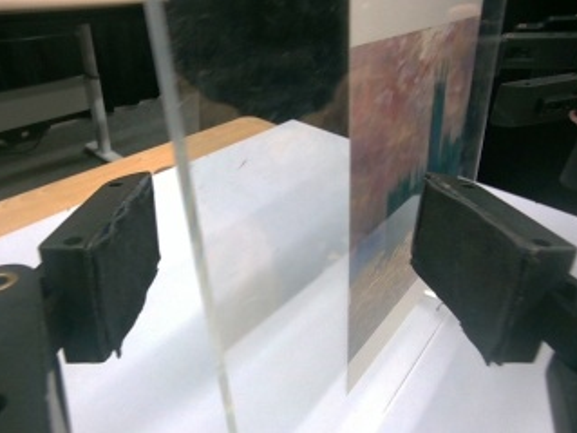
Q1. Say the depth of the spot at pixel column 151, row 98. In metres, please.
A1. Roughly 2.566 metres from the viewpoint.

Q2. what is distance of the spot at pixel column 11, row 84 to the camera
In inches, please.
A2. About 63.3 inches.

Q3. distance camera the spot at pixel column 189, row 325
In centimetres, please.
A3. Roughly 29.5 centimetres.

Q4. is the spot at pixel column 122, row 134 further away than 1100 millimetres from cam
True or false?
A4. True

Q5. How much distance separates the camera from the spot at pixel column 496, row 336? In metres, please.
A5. I'd say 0.087 metres.

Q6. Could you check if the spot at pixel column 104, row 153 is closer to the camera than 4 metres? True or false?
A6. True

